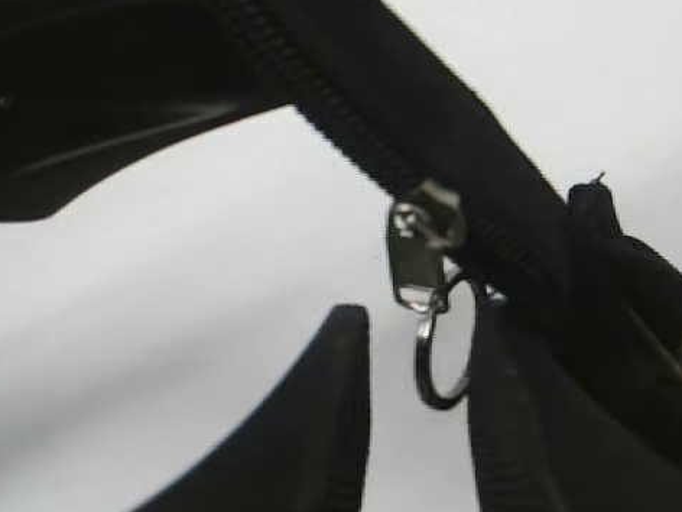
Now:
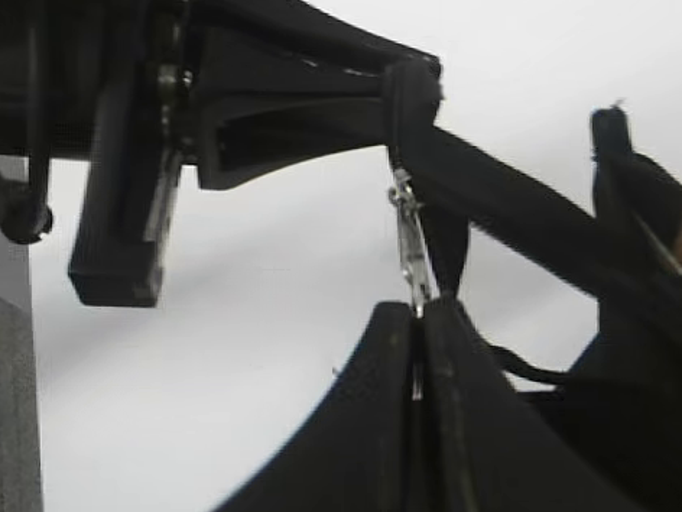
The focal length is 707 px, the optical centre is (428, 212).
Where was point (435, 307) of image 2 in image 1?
on the gripper
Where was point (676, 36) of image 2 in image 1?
[660, 106]
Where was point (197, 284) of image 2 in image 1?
[143, 379]
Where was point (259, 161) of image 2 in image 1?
moved
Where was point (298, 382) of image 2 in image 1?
hidden
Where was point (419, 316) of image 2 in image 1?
on the gripper
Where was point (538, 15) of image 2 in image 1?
[514, 85]
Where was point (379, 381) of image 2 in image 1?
on the gripper
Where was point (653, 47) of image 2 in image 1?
[636, 117]
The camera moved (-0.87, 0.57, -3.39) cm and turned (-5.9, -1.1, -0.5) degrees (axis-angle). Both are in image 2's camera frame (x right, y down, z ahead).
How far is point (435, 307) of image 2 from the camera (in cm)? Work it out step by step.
Same point in image 1: it moves with the camera, so can't triangulate
Depth ≈ 11.5 cm
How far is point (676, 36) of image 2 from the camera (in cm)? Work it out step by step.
Same point in image 1: (660, 106)
Lens distortion: small
Without the rotation = (660, 106) rotated by (5.9, 1.1, 0.5) degrees = (681, 31)
Shift in x = 681 - 676 = 5 px, too small to triangulate
Depth ≈ 42.4 cm
